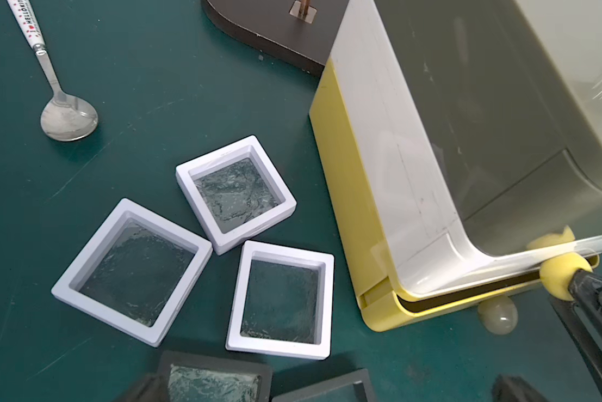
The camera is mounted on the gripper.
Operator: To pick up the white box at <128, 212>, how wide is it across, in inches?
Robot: approximately 2.8 inches
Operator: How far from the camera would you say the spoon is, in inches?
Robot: approximately 10.6 inches
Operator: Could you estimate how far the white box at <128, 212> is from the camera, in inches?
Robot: approximately 9.9 inches
